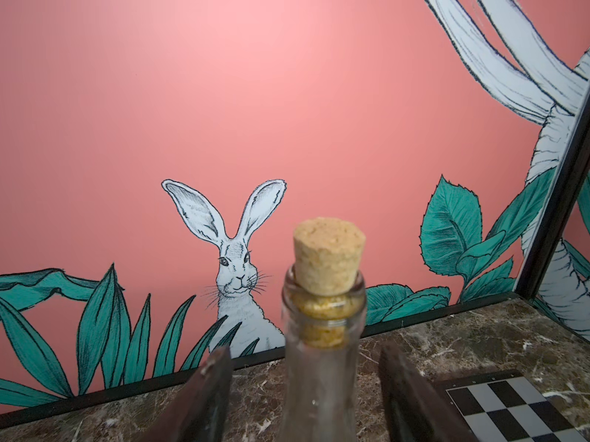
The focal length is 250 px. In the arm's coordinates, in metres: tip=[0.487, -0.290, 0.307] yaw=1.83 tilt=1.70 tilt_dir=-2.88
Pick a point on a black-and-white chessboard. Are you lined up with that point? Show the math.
Black-and-white chessboard: pixel (506, 411)
Where the gripper would land, going straight down: (302, 355)
Error right in the image ≈ 0.271 m
Error up in the image ≈ 0.151 m, after correcting for the viewing angle (in raw pixels, the point is below the landing spot)
Image right, in the arm's axes = (cos(yaw), sin(yaw)) = (cos(1.83), sin(1.83)) = (-0.256, 0.967)
Image up, in the arm's axes = (-sin(yaw), cos(yaw)) = (-0.967, -0.256)
Move = error right * image right + error up * image up = 0.271 * (-0.256, 0.967) + 0.151 * (-0.967, -0.256) = (-0.215, 0.223) m
New position = tip + move = (0.487, -0.290) + (-0.215, 0.223) = (0.272, -0.067) m
Distance to move = sqrt((-0.215)^2 + 0.223^2) = 0.310 m
Lined up (within 0.02 m)? 0.310 >= 0.02, so no
